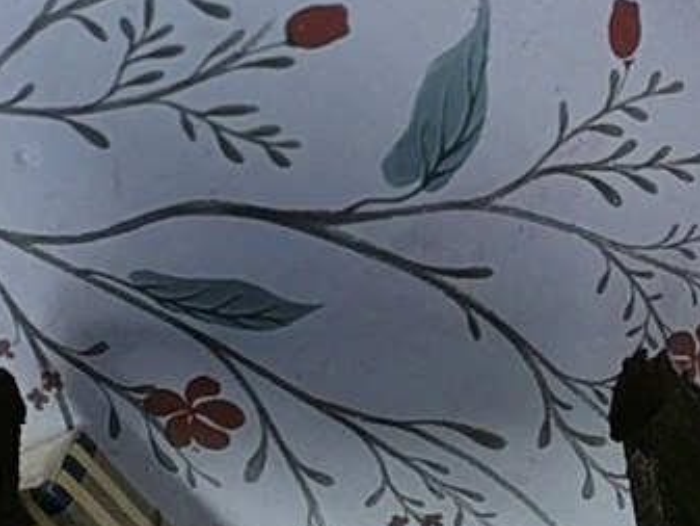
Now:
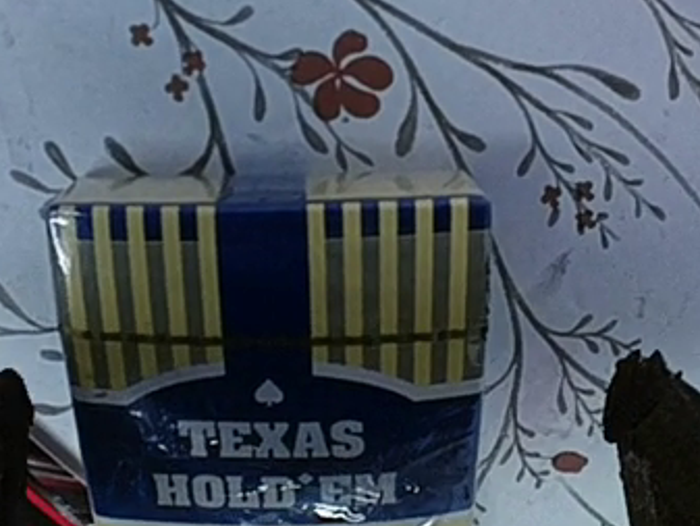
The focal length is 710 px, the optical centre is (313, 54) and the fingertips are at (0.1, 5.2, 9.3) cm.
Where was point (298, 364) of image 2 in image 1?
out of view
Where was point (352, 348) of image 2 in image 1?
out of view
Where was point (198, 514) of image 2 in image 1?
out of view
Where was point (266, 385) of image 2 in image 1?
out of view
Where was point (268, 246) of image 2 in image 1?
out of view
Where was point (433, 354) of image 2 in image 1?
out of view
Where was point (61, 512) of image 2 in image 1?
out of view
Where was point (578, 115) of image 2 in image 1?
[434, 462]
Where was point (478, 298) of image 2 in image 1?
out of view
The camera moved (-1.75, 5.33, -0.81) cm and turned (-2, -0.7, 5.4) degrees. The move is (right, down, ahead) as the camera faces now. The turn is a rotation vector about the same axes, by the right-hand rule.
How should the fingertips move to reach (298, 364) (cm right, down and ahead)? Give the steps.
In image 1: out of view, so can't triangulate
Depth by eye ~ 9.7 cm
Right of the camera ~ -0.2 cm
Down from the camera ~ 4.5 cm
Offset = (right, down, depth) - fingertips = (-0.2, 4.5, 9.7) - (0.1, 5.2, 9.3) = (-0.3, -0.7, 0.4) cm
Between the fingers? maybe
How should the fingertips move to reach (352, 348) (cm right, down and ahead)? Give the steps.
In image 1: out of view, so can't triangulate
Depth by eye ~ 9.7 cm
Right of the camera ~ 0.6 cm
Down from the camera ~ 4.3 cm
Offset = (right, down, depth) - fingertips = (0.6, 4.3, 9.7) - (0.1, 5.2, 9.3) = (0.5, -0.9, 0.4) cm
Between the fingers? maybe
